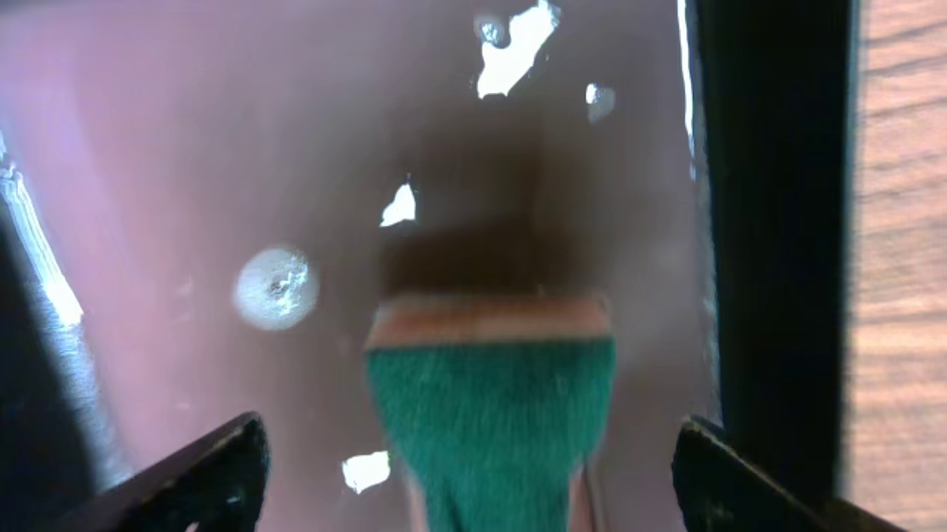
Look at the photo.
How far forward of the tool tip is the green sponge located at <491, 407>, along the tool axis?
It's 0.3 in.

Please state the horizontal and vertical adjustment that aligns the gripper's axis with the green sponge located at <491, 407>.
Shift 0.2 in to the right and 0.1 in up.

